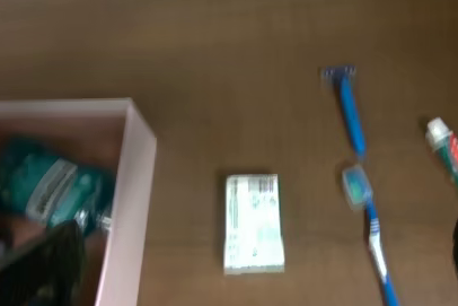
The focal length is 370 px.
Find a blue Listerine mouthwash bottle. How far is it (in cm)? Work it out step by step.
Position in the image: (31, 184)
Edges: (35, 221), (55, 154)
Apparent span = √((55 - 35)² + (221 - 154)²) = 70 px
Physical span ≈ 6.8 cm
Distance from the camera = focal length · physical span / apparent span = 370 · 6.8 / 70 = 35.9 cm
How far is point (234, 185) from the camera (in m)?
0.370
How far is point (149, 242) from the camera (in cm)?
37.1
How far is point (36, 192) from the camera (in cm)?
36.0
